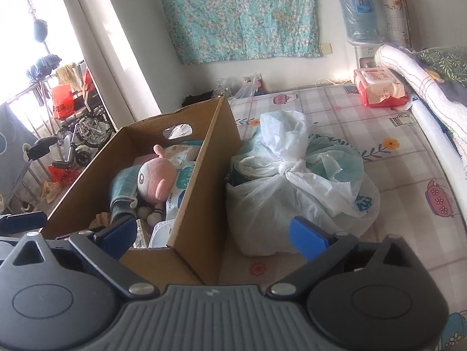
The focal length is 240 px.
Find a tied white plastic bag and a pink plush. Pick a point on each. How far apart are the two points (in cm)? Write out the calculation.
Tied white plastic bag: at (287, 172), depth ≈ 30.3 cm
Pink plush: at (158, 173), depth ≈ 46.1 cm
Difference in the image plane ≈ 20.1 cm
Depth difference = 46.1 − 30.3 = 15.8 cm
Total distance = √(difference in the image plane² + depth difference²) = √(20.1² + 15.8²) = 25.6 cm
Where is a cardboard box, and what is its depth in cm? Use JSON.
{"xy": [192, 257], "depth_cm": 26.4}
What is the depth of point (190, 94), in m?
2.398
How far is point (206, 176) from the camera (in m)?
0.346
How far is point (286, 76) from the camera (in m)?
2.080
